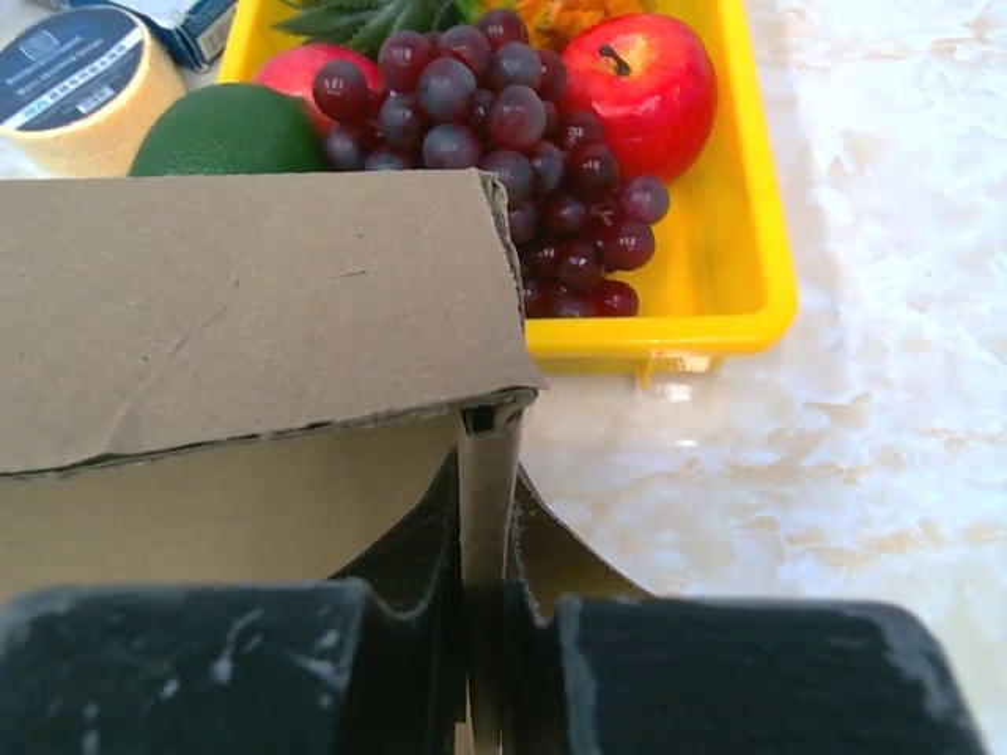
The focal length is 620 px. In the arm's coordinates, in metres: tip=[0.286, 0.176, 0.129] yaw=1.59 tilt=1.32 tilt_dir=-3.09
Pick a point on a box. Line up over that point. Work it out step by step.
Box: at (718, 283)
Spot straight below the gripper: (487, 466)
Error right in the image ≈ 0.090 m
Error up in the image ≈ 0.111 m
Image right, in the arm's axes = (cos(yaw), sin(yaw)) = (cos(1.59), sin(1.59)) = (-0.019, 1.000)
Image up, in the arm's axes = (-sin(yaw), cos(yaw)) = (-1.000, -0.019)
Move = error right * image right + error up * image up = 0.090 * (-0.019, 1.000) + 0.111 * (-1.000, -0.019) = (-0.113, 0.088) m
New position = tip + move = (0.286, 0.176) + (-0.113, 0.088) = (0.173, 0.264) m
Distance to move = sqrt((-0.113)^2 + 0.088^2) = 0.143 m
Already lined up (within 0.02 m)? 0.143 >= 0.02, so no
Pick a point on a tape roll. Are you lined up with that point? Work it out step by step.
Tape roll: at (88, 79)
Spot straight below the gripper: (487, 466)
Error right in the image ≈ -0.233 m
Error up in the image ≈ 0.251 m
Image right, in the arm's axes = (cos(yaw), sin(yaw)) = (cos(1.59), sin(1.59)) = (-0.019, 1.000)
Image up, in the arm's axes = (-sin(yaw), cos(yaw)) = (-1.000, -0.019)
Move = error right * image right + error up * image up = -0.233 * (-0.019, 1.000) + 0.251 * (-1.000, -0.019) = (-0.247, -0.238) m
New position = tip + move = (0.286, 0.176) + (-0.247, -0.238) = (0.039, -0.062) m
Distance to move = sqrt((-0.247)^2 + (-0.238)^2) = 0.343 m
Lined up (within 0.02 m)? 0.343 >= 0.02, so no
